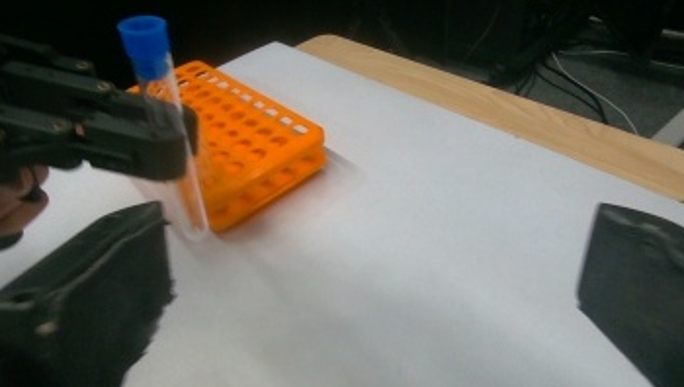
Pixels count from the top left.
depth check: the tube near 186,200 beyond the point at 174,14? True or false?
False.
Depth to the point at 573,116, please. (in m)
0.450 m.
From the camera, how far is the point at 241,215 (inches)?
13.4 in.
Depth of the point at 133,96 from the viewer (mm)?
191 mm.
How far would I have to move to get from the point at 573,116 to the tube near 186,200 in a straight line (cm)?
41.4 cm.
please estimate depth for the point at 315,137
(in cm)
35.5 cm.
